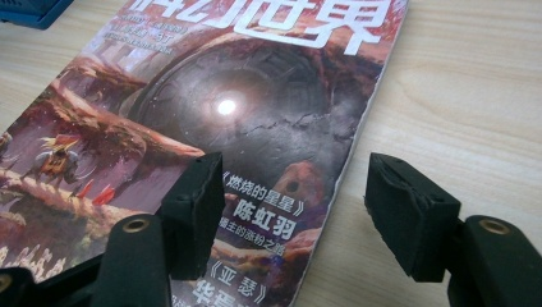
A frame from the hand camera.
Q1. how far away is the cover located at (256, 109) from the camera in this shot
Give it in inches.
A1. approximately 5.5 in

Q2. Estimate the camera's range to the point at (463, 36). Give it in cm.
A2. approximately 14.4 cm

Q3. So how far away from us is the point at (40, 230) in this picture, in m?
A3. approximately 0.127 m

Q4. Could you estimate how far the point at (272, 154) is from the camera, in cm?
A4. approximately 12.6 cm

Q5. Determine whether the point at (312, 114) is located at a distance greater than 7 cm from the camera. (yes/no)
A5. yes

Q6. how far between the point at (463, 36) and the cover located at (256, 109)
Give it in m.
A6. approximately 0.115 m

